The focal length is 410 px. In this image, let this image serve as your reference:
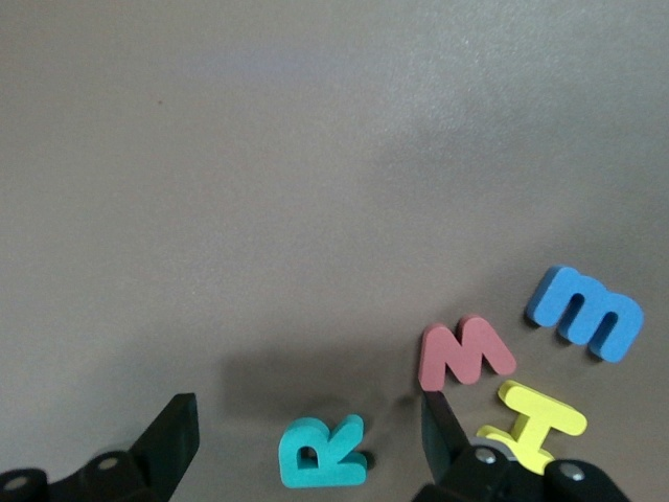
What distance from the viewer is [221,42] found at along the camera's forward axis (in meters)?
0.157

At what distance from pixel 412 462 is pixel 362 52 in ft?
0.535

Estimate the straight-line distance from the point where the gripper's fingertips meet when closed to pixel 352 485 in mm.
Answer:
40

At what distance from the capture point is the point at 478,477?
0.097 m

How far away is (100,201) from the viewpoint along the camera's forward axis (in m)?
0.164

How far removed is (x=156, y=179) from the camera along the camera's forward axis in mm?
162

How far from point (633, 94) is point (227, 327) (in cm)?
17.9

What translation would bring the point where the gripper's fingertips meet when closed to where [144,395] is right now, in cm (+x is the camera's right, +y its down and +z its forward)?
(-7.0, 0.0, 0.4)

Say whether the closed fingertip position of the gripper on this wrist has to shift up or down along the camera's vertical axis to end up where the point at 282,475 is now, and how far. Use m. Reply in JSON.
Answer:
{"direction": "down", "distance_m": 0.028}

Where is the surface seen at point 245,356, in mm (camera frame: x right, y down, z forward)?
(-37, 42, 164)

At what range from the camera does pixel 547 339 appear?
15.6 centimetres

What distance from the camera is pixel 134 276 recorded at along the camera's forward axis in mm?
165

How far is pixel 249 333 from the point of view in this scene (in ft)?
0.537

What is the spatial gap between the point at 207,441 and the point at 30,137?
0.476ft

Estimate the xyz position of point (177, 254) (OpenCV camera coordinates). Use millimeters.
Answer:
(-65, 1, 163)

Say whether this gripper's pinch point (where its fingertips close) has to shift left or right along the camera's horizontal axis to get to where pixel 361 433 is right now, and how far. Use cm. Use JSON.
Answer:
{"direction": "right", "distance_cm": 2.0}

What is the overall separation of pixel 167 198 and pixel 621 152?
6.92 inches

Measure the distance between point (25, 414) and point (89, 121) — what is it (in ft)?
0.419

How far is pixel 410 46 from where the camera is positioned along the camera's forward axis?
0.153 metres

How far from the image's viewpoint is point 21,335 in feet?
0.559

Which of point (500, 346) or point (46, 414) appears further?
point (46, 414)

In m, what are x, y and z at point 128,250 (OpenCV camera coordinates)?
(-0.085, -0.001, 0.165)
